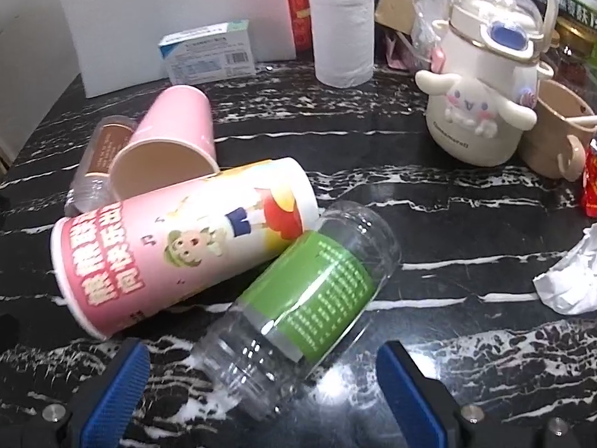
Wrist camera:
(1) 47 mm wide hole, the large pink printed cup located at (128, 259) pass or not
(Y/N)
Solution: N
(2) Please compute the straight-line distance between the smaller pink cup located at (171, 147) and the white cartoon kettle located at (484, 78).
Solution: 241 mm
(3) Estimate how far from the lens the white cartoon kettle located at (484, 78) is.
Solution: 186 mm
(4) What distance is the smaller pink cup located at (171, 147) from the camera at?
Solution: 226 mm
(5) Let me know the depth of the green label located at (317, 286).
Solution: 168 mm
